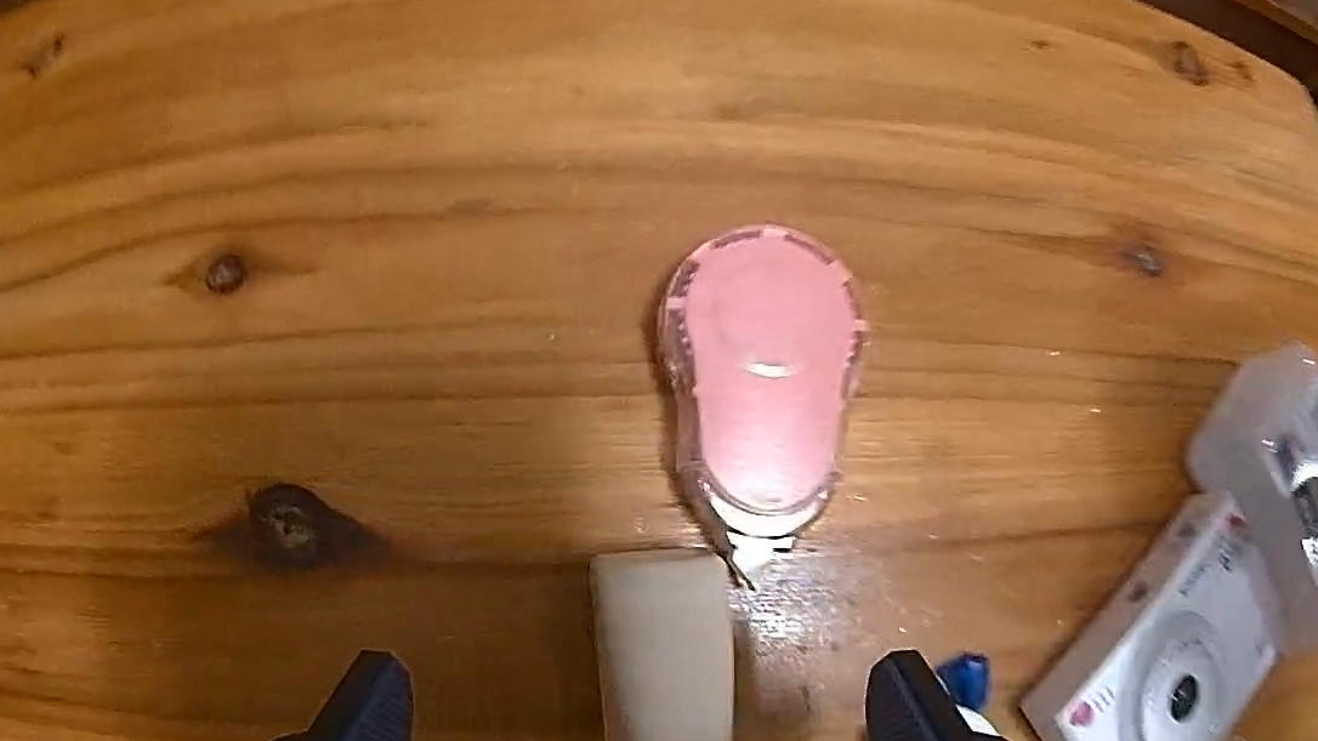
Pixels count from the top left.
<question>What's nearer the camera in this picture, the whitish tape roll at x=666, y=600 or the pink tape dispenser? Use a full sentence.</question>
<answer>Between the whitish tape roll at x=666, y=600 and the pink tape dispenser, the lens is nearest to the whitish tape roll.</answer>
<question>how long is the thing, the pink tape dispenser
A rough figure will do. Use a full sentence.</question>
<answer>Taking its longest dimension, the pink tape dispenser measures about 7 cm.</answer>
